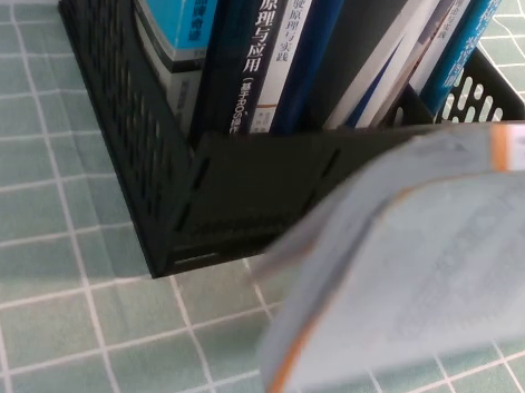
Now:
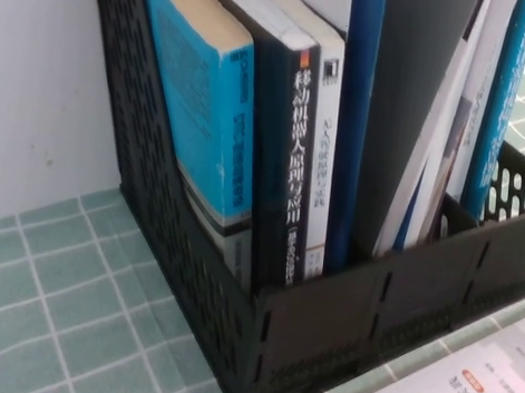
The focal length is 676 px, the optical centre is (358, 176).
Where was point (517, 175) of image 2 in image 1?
[479, 85]
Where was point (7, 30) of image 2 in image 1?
out of view
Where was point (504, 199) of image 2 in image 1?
[460, 108]
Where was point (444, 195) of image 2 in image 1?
[406, 85]
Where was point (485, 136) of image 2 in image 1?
[461, 33]
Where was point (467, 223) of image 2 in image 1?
[423, 118]
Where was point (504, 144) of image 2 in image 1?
[475, 49]
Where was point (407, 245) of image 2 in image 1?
[359, 126]
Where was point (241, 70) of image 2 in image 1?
out of view
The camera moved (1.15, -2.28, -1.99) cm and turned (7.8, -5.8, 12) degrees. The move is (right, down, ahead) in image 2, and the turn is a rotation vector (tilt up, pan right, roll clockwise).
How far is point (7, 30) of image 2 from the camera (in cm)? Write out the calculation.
Same point in image 1: out of view, so can't triangulate
Estimated depth ≈ 47.5 cm
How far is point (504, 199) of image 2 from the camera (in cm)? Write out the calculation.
Same point in image 1: (460, 108)
Lens distortion: small
Corrected for the turn = (460, 108) rotated by (-7.8, 5.8, -12) degrees = (523, 172)
Parallax in y = 172 − 199 = -27 px
Pixels from centre = 172 − 176 = -4 px
Depth = (focal length × move down − pixels from centre × move ahead) / parallax = (676 × (-2.28) − (-4) × (-1.99)) / (-27) = (-1541.28 − 7.96) / (-27) = -1549.24 / (-27) = 57.4 cm
